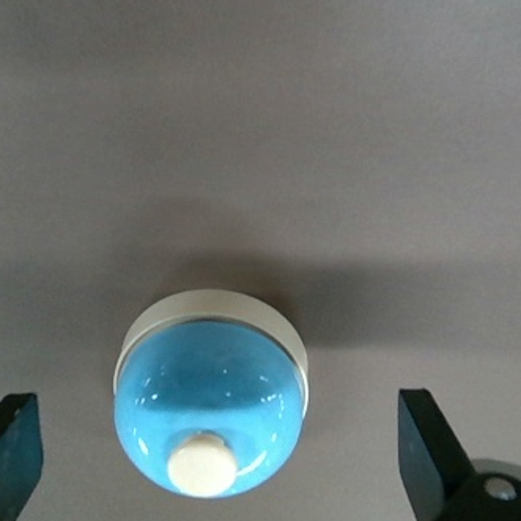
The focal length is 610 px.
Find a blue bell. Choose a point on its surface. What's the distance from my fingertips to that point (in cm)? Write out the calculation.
Where the fingertips would meet: pixel (218, 402), depth ~ 16.4 cm
Blue bell: pixel (211, 406), depth ~ 17.0 cm
Forward = object depth - fingertip depth = 17.0 - 16.4 = 0.6 cm
Right of the fingertips ~ -0.2 cm
Down from the fingertips ~ 0.4 cm
Straight-line distance = sqrt(forward**2 + right**2 + down**2) = sqrt(0.6**2 + (-0.2)**2 + 0.4**2) = 0.7 cm
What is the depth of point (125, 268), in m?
0.20
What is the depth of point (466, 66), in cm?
16.6
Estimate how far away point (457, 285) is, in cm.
19.2
